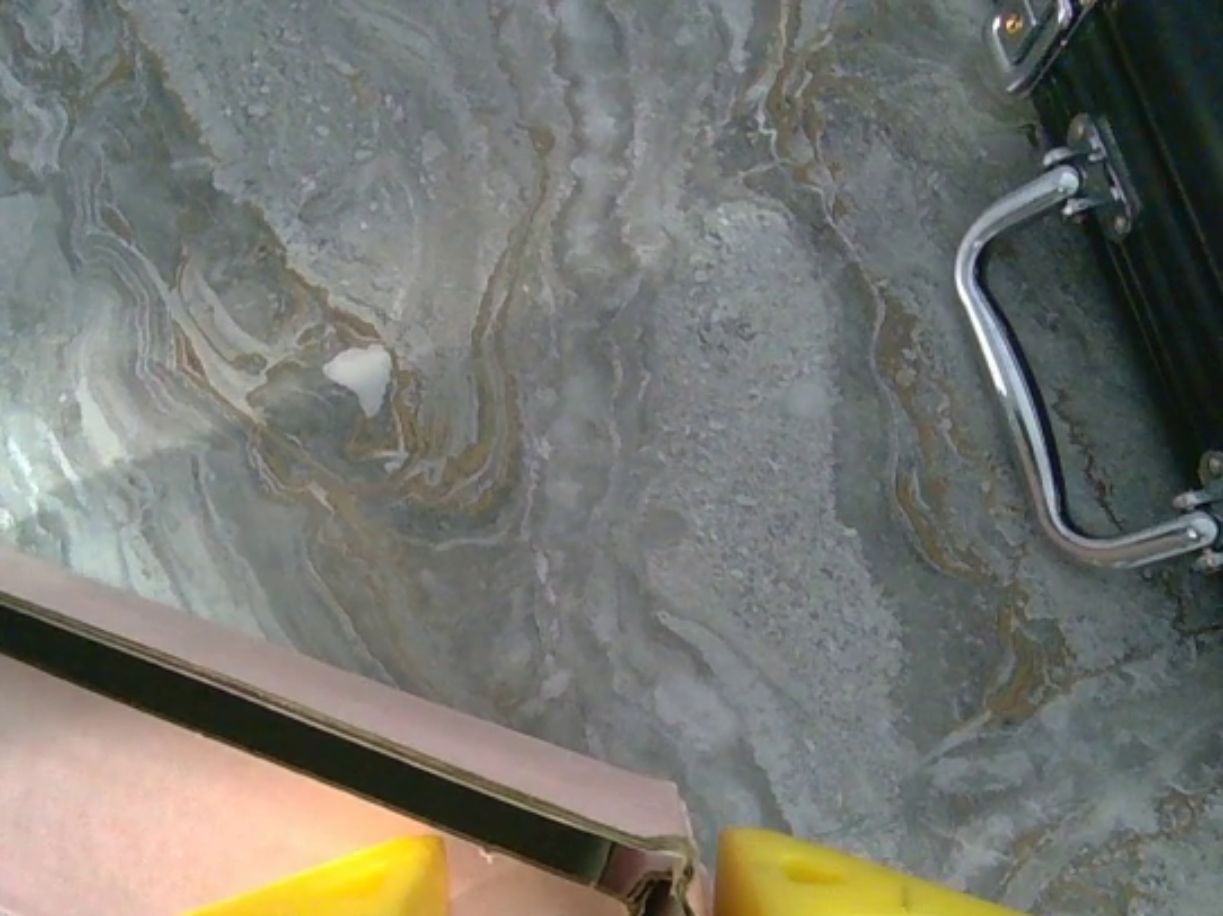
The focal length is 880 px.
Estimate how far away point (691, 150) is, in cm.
26.4
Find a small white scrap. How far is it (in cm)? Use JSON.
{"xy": [359, 373], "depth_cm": 25.5}
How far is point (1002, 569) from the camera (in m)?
0.236
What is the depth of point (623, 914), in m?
0.091
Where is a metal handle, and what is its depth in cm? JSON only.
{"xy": [1016, 386], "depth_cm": 23.5}
